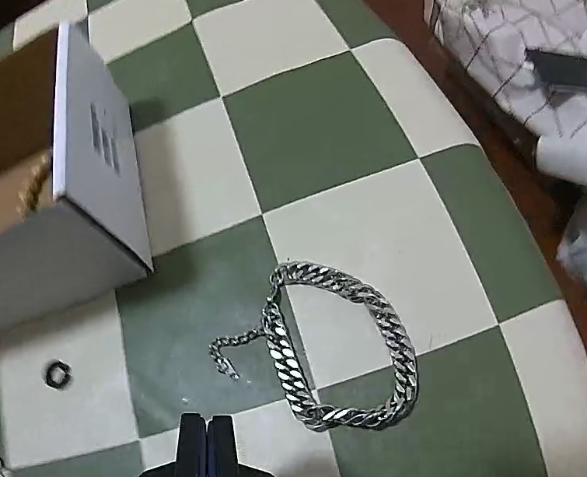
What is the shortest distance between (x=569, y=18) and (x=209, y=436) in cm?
74.9

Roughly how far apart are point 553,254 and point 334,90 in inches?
21.25

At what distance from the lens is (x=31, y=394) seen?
196mm

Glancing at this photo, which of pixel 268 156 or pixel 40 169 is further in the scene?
pixel 40 169

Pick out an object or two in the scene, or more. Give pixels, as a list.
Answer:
- heavy curb-link bracelet (344, 355)
- small ring (59, 374)

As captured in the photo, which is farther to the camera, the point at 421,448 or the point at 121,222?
the point at 121,222

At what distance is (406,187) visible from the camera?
0.680 ft

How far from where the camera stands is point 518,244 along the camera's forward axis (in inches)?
7.34

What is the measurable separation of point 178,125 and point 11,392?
0.544 feet

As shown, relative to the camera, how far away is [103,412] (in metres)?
0.187

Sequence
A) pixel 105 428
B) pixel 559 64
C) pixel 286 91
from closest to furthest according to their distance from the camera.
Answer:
pixel 105 428 → pixel 286 91 → pixel 559 64

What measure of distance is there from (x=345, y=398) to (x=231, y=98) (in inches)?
6.48

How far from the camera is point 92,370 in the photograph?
0.196m

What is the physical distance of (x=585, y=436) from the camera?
0.148 metres

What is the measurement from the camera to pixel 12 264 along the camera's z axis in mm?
169

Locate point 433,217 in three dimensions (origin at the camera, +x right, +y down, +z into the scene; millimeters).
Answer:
(60, -10, 199)

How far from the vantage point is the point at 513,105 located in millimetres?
562

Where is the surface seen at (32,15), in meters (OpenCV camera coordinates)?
(-0.227, -0.218, 0.363)
